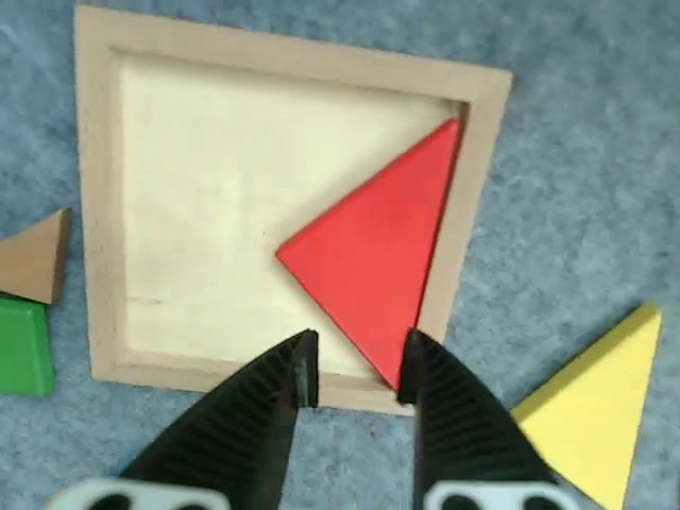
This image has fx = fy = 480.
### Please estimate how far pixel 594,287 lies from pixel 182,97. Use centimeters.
14.6cm

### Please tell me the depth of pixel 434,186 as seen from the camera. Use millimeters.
143mm

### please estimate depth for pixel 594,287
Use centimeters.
16.5cm

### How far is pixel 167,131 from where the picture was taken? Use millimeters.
143mm

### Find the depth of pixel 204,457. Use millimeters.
82mm

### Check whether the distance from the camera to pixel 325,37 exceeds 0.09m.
yes

